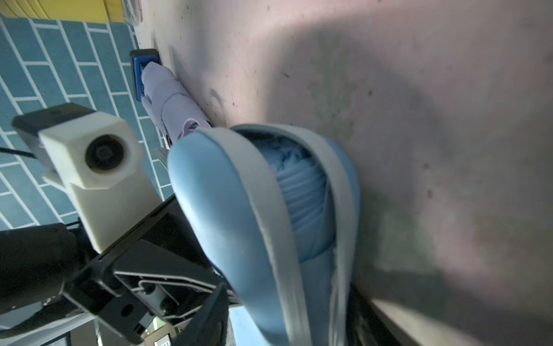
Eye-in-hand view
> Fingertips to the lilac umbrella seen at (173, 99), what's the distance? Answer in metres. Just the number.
0.188
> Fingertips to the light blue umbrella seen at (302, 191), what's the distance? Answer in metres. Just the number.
0.058
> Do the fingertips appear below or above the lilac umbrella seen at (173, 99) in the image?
below
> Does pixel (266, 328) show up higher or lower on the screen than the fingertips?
lower
